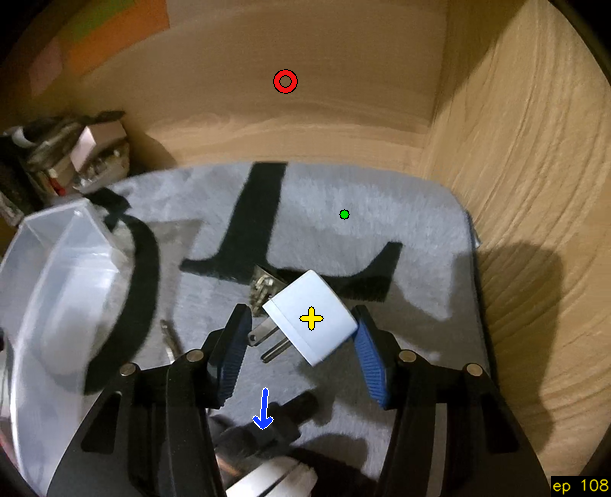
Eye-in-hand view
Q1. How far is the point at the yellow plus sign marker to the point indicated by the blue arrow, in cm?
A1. 6.9 cm

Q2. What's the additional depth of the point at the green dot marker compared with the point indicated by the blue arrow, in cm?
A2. 9.9 cm

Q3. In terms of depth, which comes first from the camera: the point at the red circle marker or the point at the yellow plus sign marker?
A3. the point at the yellow plus sign marker

